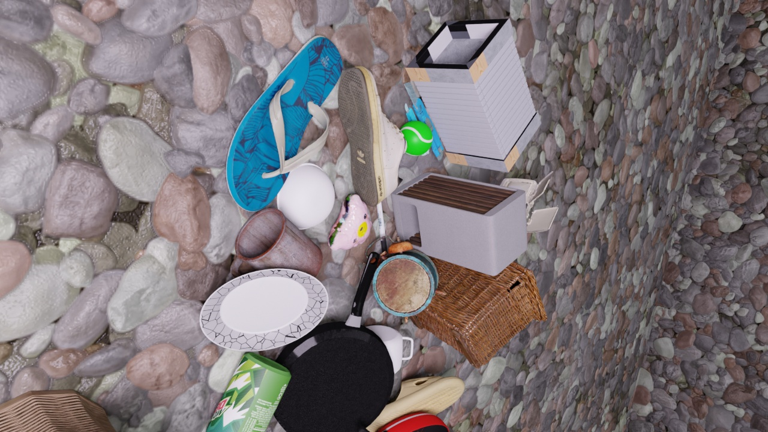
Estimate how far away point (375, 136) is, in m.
0.886
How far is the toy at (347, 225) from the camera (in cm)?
96.0
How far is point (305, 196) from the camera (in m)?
0.867
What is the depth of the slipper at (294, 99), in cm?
81.7
